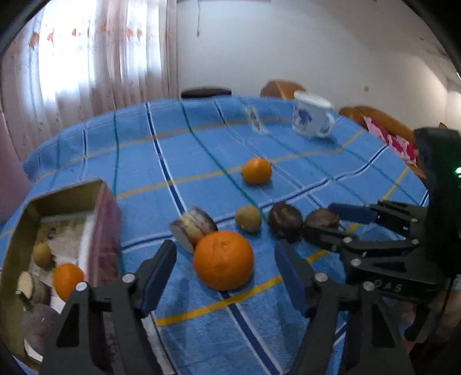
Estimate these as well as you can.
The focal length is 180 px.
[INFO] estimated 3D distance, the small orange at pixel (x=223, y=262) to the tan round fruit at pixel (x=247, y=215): 6 centimetres.
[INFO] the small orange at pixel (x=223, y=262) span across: 4 centimetres.
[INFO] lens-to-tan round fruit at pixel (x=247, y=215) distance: 16 centimetres.
